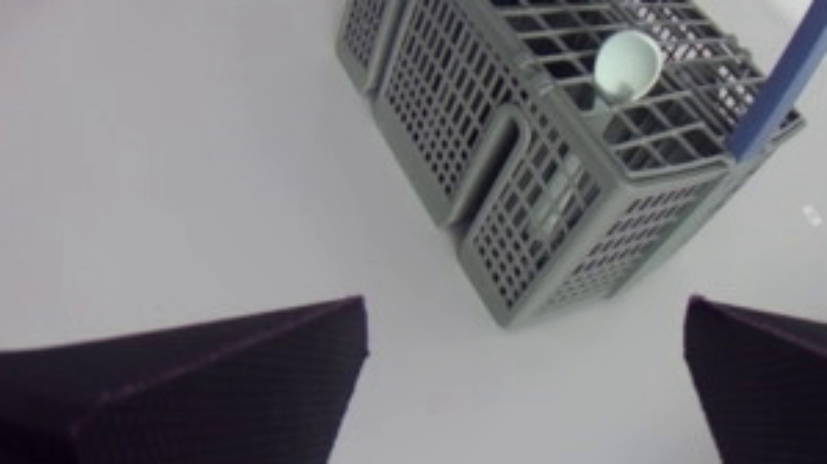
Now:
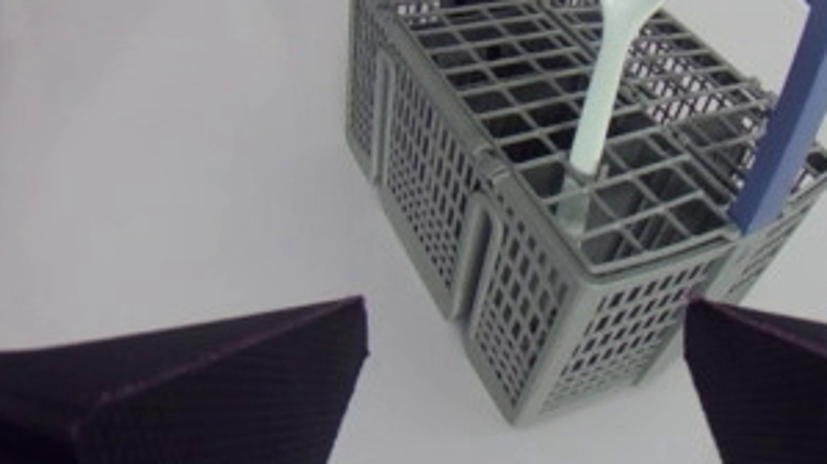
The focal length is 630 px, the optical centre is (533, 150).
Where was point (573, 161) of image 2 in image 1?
[600, 83]
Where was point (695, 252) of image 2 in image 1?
[703, 171]
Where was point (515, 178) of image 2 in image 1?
[557, 91]
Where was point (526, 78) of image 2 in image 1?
[552, 7]
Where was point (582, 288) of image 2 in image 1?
[618, 189]
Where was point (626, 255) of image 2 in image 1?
[653, 166]
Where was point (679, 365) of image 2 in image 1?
[641, 289]
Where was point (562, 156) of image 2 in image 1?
[590, 78]
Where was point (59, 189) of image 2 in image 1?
[47, 73]
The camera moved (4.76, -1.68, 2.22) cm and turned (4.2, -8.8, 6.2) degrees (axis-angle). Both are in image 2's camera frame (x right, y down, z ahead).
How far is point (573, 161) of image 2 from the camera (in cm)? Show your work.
Match in image 1: (600, 83)
Lens distortion: small
With the camera's turn undone = (600, 83) rotated by (-4.2, 8.8, -6.2) degrees = (694, 116)
Parallax in x = 694 - 573 = 121 px
Pixels from centre = 694 - 533 = 161 px
Depth = (focal length * move right - pixels from centre * move ahead) / parallax = (630 * 4.76 - 161 * 2.22) / 121 = (2998.8 - 357.42) / 121 = 2641.38 / 121 = 21.8 cm
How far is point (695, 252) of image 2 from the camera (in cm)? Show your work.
Match in image 1: (703, 171)
Lens distortion: small
With the camera's turn undone = (703, 171) rotated by (-4.2, 8.8, -6.2) degrees = (817, 195)
Parallax in x = 817 - 695 = 122 px
Pixels from centre = 817 - 533 = 284 px
Depth = (focal length * move right - pixels from centre * move ahead) / parallax = (630 * 4.76 - 284 * 2.22) / 122 = (2998.8 - 630.48) / 122 = 2368.32 / 122 = 19.4 cm
